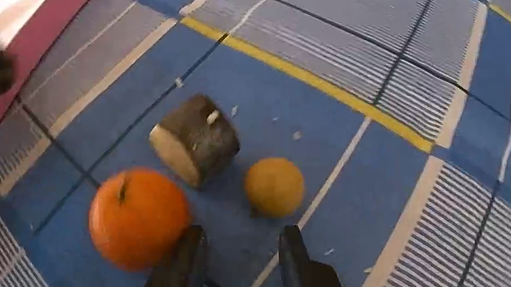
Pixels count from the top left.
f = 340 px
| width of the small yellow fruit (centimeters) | 2.4 |
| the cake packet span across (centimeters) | Not in the image. |
